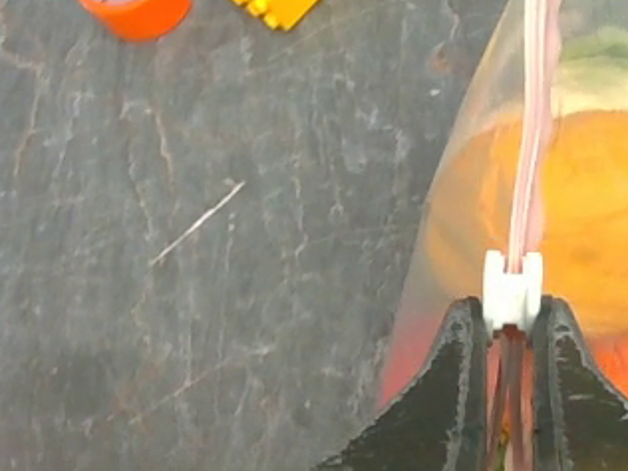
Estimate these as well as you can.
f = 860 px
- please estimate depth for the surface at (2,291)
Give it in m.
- 0.552 m.
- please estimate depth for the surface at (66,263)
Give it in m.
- 0.545 m.
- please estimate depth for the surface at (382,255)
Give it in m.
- 0.475 m.
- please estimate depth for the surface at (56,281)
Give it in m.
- 0.542 m.
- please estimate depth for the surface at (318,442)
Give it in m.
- 0.451 m.
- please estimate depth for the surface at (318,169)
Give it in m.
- 0.509 m.
